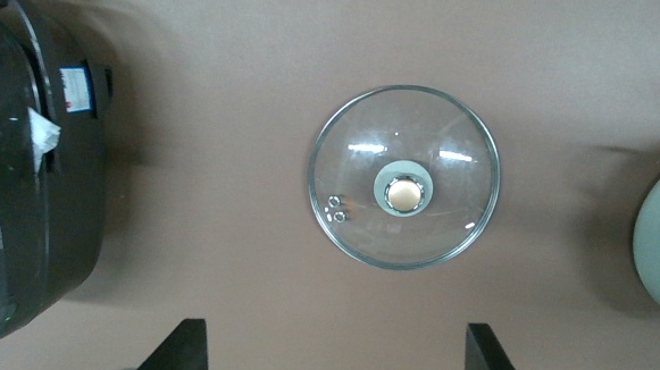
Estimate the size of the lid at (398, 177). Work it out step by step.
Actual span: about 24.2 cm
Edge pixels: (308, 177), (499, 177)
Span in pixels = 499 - 308 = 191 px
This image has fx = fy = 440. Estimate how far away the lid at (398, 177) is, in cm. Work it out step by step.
Depth = focal length * actual span / span in pixels = 440 * 24.2 / 191 = 55.7 cm
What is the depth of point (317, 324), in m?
0.62
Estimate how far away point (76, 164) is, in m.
0.46
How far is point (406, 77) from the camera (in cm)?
53.1
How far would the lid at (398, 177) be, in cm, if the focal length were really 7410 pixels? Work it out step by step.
Depth = focal length * actual span / span in pixels = 7410 * 24.2 / 191 = 938.9 cm
